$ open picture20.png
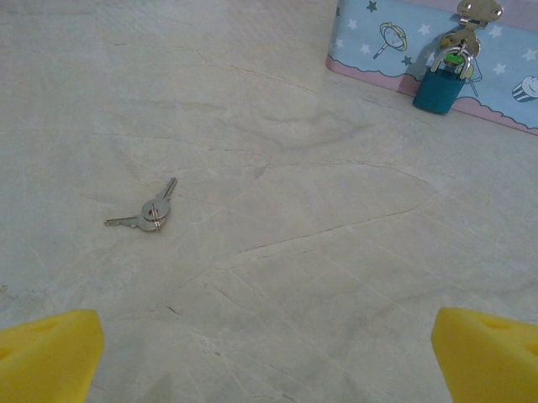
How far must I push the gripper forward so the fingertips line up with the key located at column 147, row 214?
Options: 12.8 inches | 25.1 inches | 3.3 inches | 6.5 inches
3.3 inches
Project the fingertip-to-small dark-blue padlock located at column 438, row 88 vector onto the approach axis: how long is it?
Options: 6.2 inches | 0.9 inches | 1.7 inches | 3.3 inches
6.2 inches
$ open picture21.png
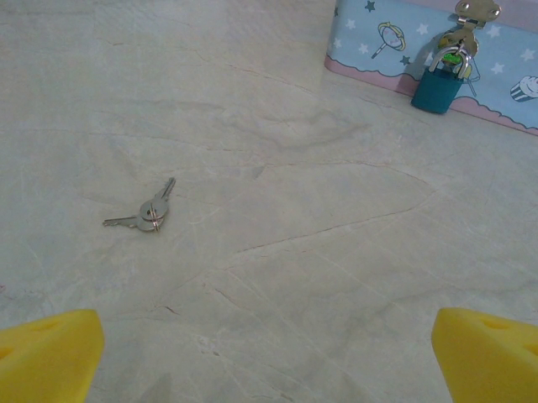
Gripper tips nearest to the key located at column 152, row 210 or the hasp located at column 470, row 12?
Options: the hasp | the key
the key
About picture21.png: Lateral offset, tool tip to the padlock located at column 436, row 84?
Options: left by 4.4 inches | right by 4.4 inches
right by 4.4 inches
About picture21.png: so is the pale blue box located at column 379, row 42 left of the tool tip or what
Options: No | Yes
No
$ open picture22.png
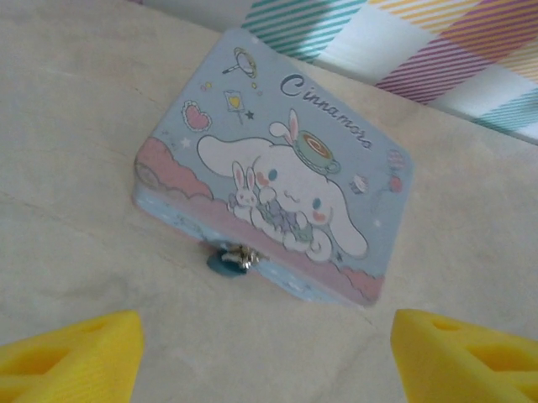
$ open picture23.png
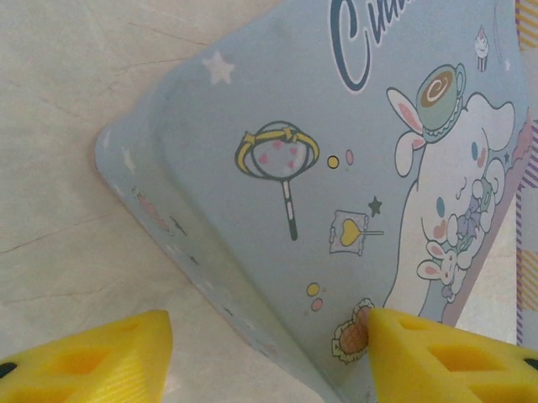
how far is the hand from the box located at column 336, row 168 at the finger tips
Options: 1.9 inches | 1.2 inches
1.9 inches
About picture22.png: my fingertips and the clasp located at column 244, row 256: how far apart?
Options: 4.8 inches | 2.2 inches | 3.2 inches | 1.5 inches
4.8 inches
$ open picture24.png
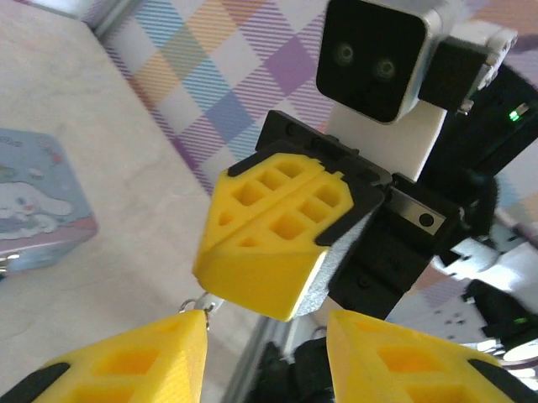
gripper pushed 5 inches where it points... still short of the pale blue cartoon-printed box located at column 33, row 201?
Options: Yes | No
Yes
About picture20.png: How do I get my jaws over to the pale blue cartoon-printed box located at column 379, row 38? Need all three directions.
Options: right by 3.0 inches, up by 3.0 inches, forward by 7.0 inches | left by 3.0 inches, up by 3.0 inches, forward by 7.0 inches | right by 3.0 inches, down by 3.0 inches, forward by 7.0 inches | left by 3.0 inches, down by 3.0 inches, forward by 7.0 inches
right by 3.0 inches, up by 3.0 inches, forward by 7.0 inches
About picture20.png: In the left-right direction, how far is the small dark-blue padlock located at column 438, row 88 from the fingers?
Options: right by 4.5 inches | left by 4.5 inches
right by 4.5 inches
